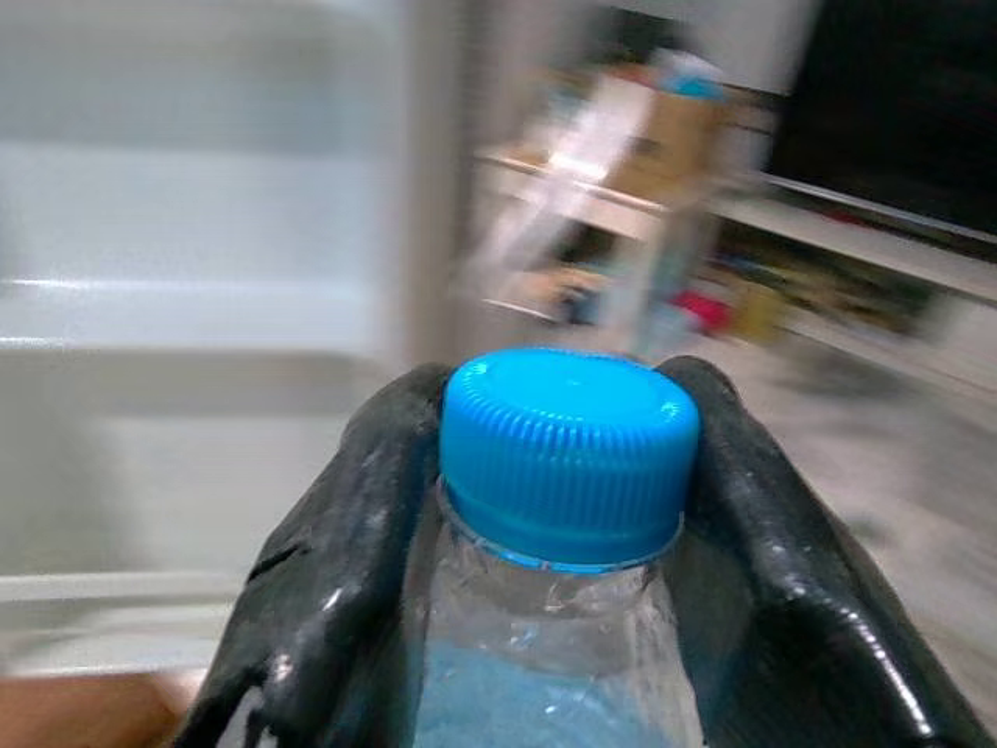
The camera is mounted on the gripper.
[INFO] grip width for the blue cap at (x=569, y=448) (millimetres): 28
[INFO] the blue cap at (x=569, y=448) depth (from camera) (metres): 0.06
